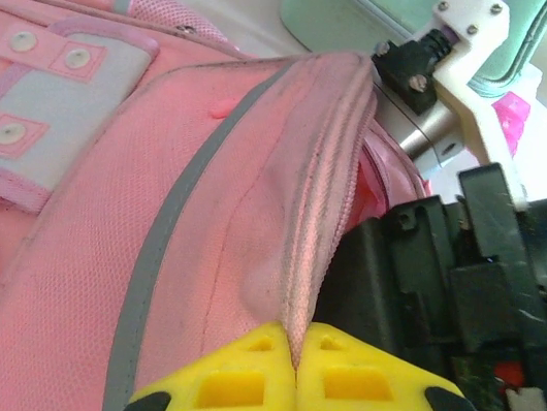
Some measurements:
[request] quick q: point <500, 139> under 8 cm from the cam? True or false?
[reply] False.
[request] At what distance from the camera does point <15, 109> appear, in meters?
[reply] Estimated at 0.231 m.
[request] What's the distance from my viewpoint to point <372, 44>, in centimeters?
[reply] I'd estimate 34.6 cm.
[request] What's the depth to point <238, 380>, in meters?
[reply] It's about 0.073 m away.
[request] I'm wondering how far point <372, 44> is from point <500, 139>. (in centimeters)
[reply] About 24.6 cm.
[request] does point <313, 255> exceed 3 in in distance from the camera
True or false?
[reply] True.
